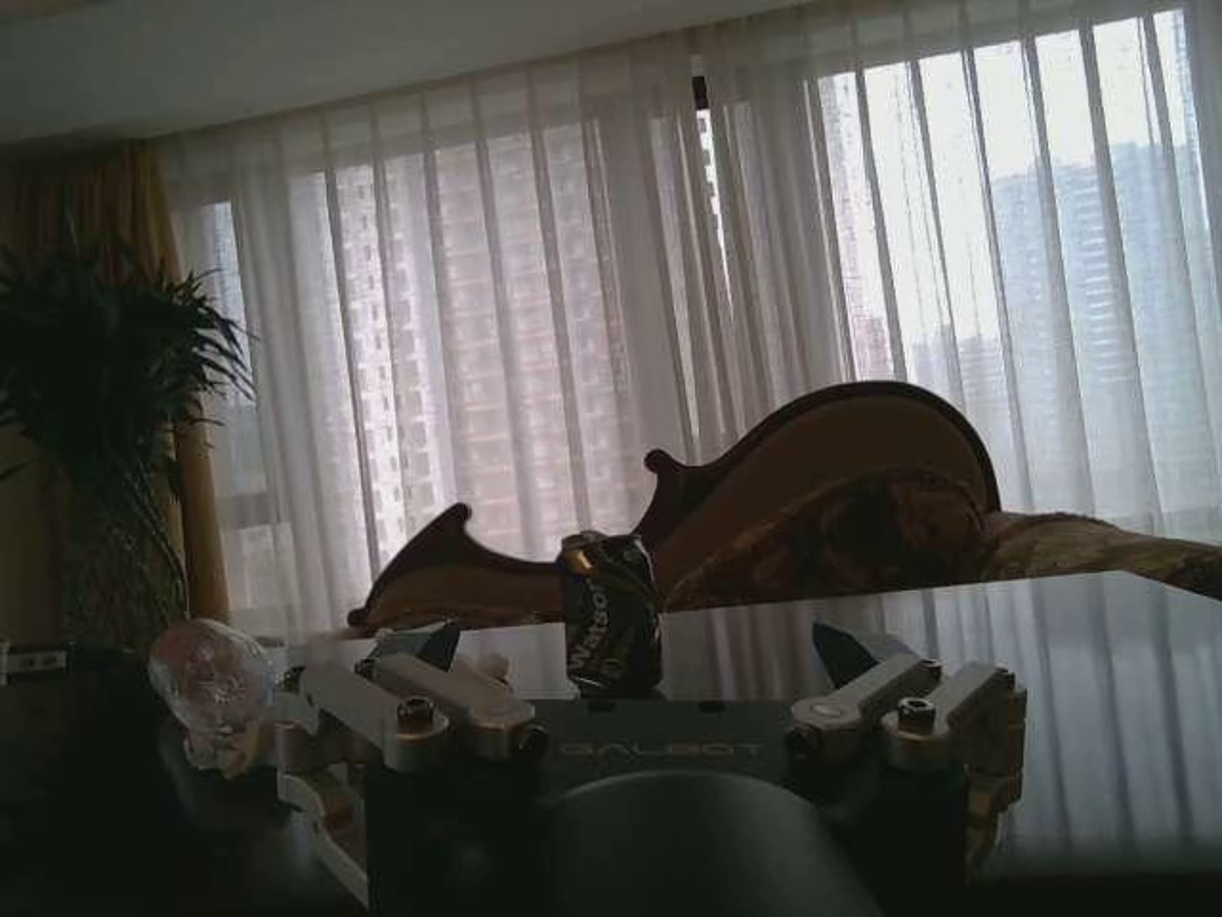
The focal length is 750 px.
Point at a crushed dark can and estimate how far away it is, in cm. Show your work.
Location: (608, 593)
Endpoints: (564, 616), (658, 608)
Size in the image = sqrt((658 - 564)^2 + (616 - 608)^2) = 94 px
Real size ≈ 5.6 cm
Distance = focal length * real size / size in the image = 750 * 5.6 / 94 = 44.7 cm
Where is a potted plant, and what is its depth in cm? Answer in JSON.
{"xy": [111, 344], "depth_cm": 189.1}
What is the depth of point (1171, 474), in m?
2.26
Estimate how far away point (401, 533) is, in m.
2.61
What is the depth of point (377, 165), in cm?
261.7
